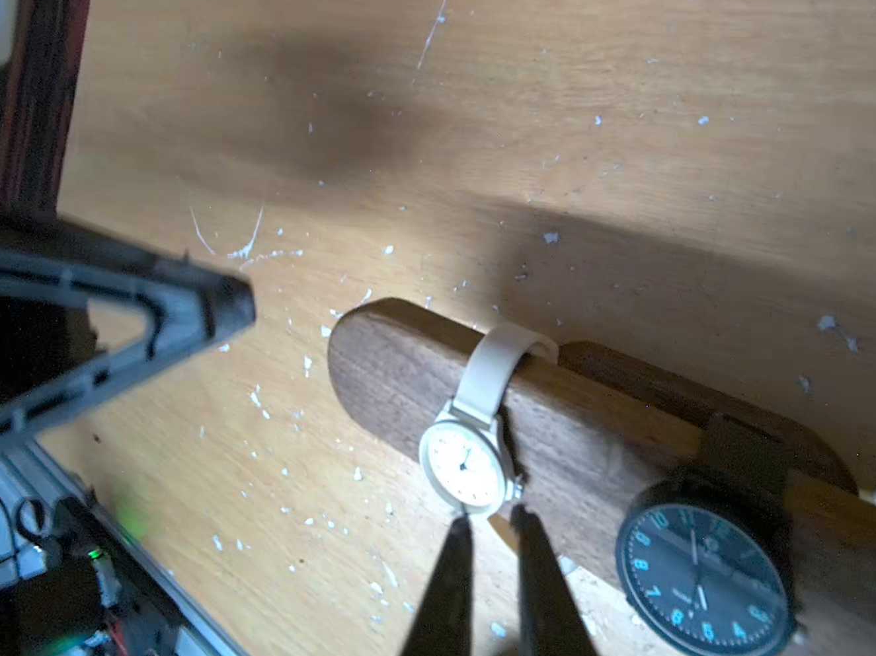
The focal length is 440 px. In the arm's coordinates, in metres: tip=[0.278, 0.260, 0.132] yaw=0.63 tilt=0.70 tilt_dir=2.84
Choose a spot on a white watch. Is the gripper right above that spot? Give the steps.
White watch: pixel (465, 457)
Going straight down, the gripper lands at: (549, 480)
Offset right in the image ≈ -0.025 m
Offset up in the image ≈ 0.005 m
Image right, in the arm's axes = (cos(yaw), sin(yaw)) = (cos(0.63), sin(0.63)) = (0.808, 0.589)
Image up, in the arm's axes = (-sin(yaw), cos(yaw)) = (-0.589, 0.808)
Move = offset right × image right + offset up × image up = -0.025 × (0.808, 0.589) + 0.005 × (-0.589, 0.808) = (-0.023, -0.011) m
New position = tip + move = (0.278, 0.260) + (-0.023, -0.011) = (0.255, 0.249) m
Distance to move = √((-0.023)² + (-0.011)²) = 0.025 m
Lined up (within 0.02 m)? 0.025 ≥ 0.02, so no
